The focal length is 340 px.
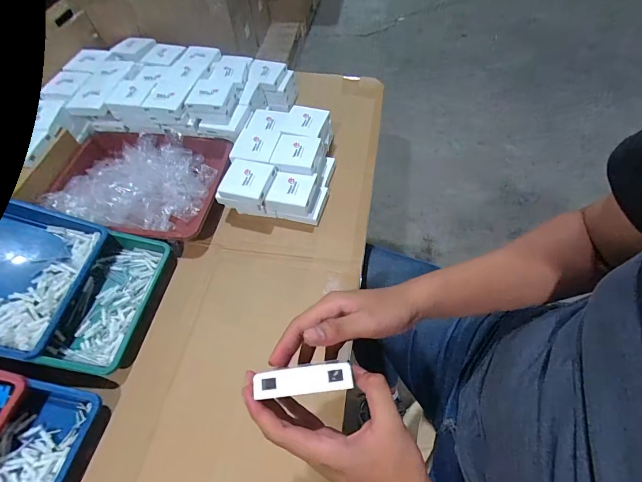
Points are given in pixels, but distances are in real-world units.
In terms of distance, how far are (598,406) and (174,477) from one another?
0.524 meters

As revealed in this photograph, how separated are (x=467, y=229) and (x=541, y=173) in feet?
1.937

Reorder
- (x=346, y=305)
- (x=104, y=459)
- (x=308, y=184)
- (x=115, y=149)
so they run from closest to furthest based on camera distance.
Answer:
(x=346, y=305) < (x=104, y=459) < (x=308, y=184) < (x=115, y=149)

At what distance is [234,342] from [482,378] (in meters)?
0.384

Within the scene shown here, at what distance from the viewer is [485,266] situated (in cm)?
37.1

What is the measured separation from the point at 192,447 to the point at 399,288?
16.01 inches

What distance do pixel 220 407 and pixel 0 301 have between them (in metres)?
0.381

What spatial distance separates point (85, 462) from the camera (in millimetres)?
478

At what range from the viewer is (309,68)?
93.84 inches

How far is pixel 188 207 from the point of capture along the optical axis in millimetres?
695

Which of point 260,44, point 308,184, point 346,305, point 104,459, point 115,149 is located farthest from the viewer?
point 260,44

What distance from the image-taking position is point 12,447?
1.540ft

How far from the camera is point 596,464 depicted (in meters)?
0.231

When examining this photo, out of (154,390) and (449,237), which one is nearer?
(154,390)

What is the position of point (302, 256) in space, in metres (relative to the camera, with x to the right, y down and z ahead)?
(-0.035, 0.030, 0.639)

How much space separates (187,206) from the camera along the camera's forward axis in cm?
69.5

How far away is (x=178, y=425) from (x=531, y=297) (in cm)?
52.3

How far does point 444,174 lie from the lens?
196.4 centimetres

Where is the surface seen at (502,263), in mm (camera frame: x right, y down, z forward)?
(199, 24, 372)

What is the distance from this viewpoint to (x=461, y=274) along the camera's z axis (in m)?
0.367

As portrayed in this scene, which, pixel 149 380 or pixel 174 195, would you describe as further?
pixel 174 195

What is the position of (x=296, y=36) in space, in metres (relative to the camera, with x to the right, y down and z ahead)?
(-0.153, -1.274, 2.116)
